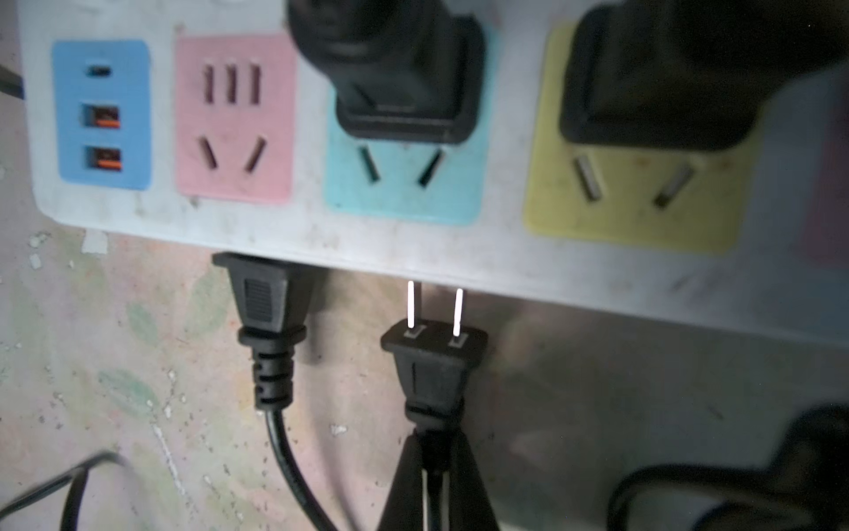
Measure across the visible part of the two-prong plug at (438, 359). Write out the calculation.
True size ~ 2.5 cm
Endpoints: (380, 339), (470, 370)
Size in the image = sqrt((470 - 380)**2 + (370 - 339)**2) = 95 px
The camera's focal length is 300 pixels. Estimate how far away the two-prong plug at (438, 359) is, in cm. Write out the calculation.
Depth = focal length * true size / size in the image = 300 * 2.5 / 95 = 7.9 cm
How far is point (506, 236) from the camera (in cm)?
6.1
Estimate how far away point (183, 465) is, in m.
0.129
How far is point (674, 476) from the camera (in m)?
0.081
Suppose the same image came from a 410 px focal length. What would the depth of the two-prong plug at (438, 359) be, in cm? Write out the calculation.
Depth = focal length * true size / size in the image = 410 * 2.5 / 95 = 10.8 cm
